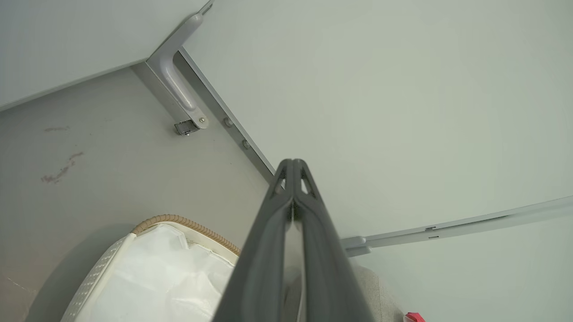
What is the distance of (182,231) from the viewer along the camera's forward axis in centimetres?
39.3

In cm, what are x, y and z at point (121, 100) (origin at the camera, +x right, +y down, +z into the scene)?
(-38.3, -12.6, 50.1)

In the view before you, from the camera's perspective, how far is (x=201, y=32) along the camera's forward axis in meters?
0.572

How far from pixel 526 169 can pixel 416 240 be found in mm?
418

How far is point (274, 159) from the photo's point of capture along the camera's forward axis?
2.497 ft

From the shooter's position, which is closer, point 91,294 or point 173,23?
point 91,294

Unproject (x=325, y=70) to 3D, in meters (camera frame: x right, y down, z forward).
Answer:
(0.100, -0.213, 0.558)

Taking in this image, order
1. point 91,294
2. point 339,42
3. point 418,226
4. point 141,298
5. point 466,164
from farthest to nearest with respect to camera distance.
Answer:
point 418,226 > point 466,164 > point 339,42 > point 141,298 > point 91,294

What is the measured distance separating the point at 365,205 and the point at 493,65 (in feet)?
1.747

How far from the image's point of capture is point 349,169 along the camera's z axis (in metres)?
0.716

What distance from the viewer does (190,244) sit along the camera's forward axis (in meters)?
0.419

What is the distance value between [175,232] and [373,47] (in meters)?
0.566

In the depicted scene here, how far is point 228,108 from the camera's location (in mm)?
685

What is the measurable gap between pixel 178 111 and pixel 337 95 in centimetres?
44.4

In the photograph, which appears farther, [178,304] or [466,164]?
[466,164]

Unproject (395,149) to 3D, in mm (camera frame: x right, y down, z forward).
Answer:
(321, -15, 638)

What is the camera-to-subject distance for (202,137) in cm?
66.9

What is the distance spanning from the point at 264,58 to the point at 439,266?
104.1 centimetres

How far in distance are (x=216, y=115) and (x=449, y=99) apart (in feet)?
2.217

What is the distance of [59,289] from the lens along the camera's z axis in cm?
31.8

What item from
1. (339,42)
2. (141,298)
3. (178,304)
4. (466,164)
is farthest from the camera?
(466,164)

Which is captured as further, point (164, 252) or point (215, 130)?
point (215, 130)

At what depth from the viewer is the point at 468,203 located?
689 mm
